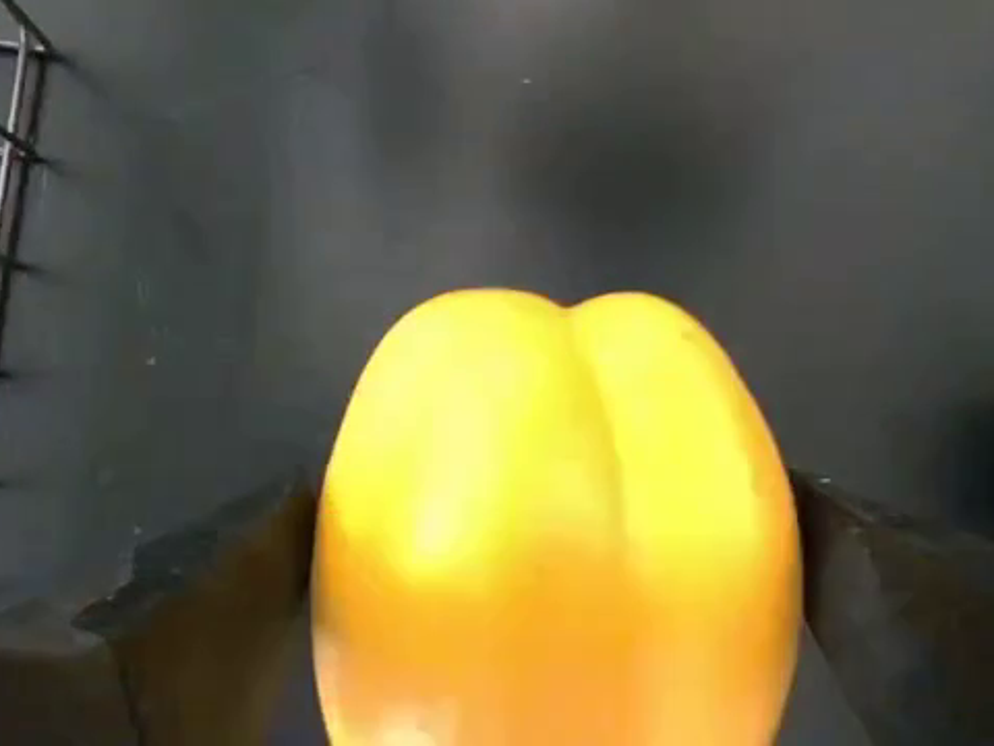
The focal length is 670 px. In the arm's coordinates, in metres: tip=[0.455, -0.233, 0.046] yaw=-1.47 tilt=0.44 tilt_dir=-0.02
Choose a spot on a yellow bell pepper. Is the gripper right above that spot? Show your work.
Yellow bell pepper: at (558, 560)
Spot straight below the gripper: (550, 496)
Offset right in the image ≈ -0.003 m
Offset up in the image ≈ -0.006 m
Image right, in the arm's axes = (cos(yaw), sin(yaw)) = (cos(-1.47), sin(-1.47)) = (0.101, -0.995)
Image up, in the arm's axes = (-sin(yaw), cos(yaw)) = (0.995, 0.101)
Move = offset right × image right + offset up × image up = -0.003 × (0.101, -0.995) + (-0.006) × (0.995, 0.101) = (-0.006, 0.002) m
Goal = tip + move = (0.455, -0.233) + (-0.006, 0.002) = (0.449, -0.231) m
Length of the move = √((-0.006)² + 0.002²) = 0.006 m
Lined up (within 0.02 m)? 0.006 < 0.02, so yes
